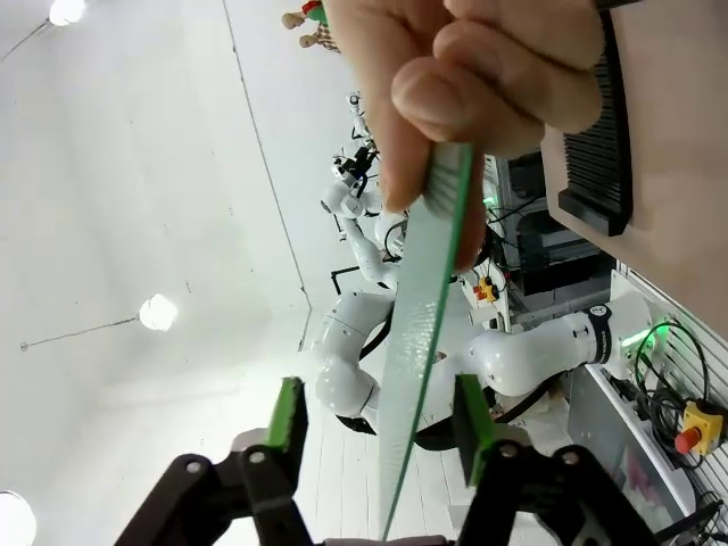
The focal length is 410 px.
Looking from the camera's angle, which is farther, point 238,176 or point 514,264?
point 238,176

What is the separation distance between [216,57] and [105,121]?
1.760 meters

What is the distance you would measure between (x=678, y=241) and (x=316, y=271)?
535.5 cm

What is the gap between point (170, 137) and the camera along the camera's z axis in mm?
4678

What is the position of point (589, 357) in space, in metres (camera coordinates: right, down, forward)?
(0.465, 0.157, 0.752)

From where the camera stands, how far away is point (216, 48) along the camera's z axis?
431.3cm

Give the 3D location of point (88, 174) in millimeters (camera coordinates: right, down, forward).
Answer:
(-3866, -1497, 4659)

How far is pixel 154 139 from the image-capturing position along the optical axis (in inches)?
183.13

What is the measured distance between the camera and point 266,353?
16.366 ft

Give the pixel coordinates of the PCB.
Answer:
(424,342)

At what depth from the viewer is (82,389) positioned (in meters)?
4.467

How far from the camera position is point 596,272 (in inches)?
88.44

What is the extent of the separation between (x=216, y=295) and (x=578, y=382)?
534.1cm

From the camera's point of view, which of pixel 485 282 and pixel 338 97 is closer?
pixel 485 282

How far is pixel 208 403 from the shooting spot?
426.5cm

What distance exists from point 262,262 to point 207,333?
140.3 cm

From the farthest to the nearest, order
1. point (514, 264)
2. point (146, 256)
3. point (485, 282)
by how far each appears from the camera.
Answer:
point (146, 256), point (485, 282), point (514, 264)

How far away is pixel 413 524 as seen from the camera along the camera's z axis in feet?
7.533
